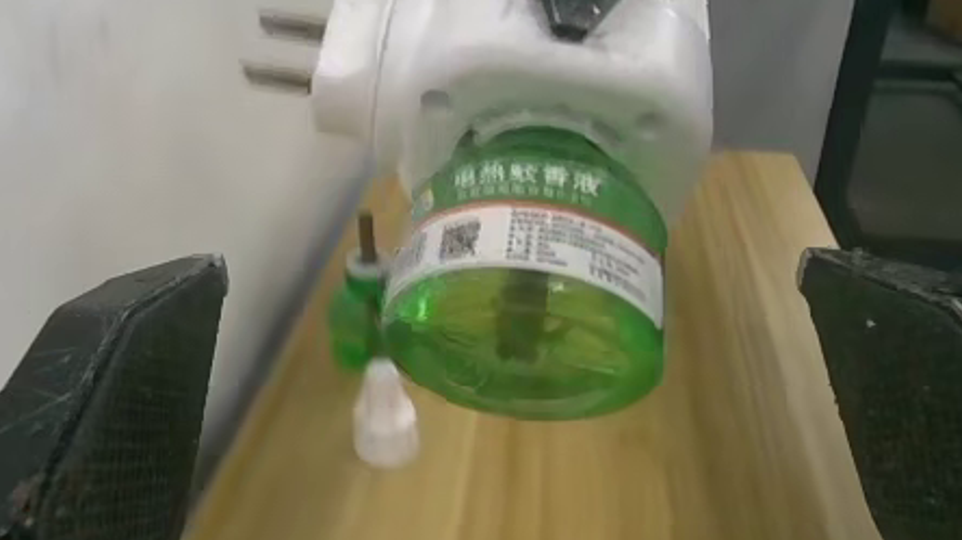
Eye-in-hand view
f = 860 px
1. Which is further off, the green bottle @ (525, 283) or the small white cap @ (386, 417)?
The small white cap.
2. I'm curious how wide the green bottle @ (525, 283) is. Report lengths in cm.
3.7 centimeters.
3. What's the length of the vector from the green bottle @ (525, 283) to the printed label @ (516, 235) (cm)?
0.6 centimeters.
